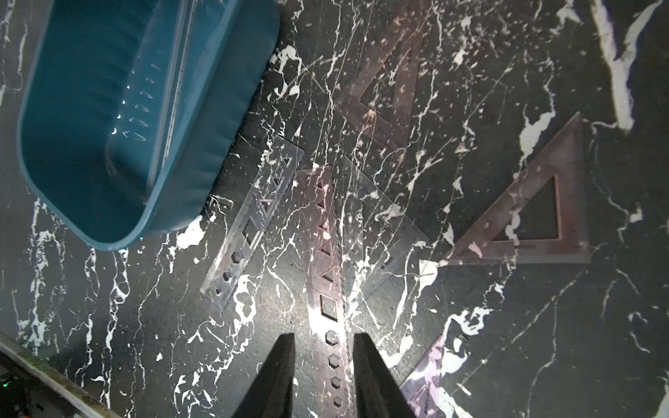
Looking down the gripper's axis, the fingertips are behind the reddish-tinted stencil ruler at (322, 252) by 10.1 cm.
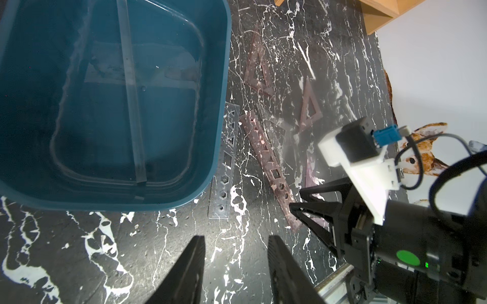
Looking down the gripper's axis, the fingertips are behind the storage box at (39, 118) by 8.9 cm.
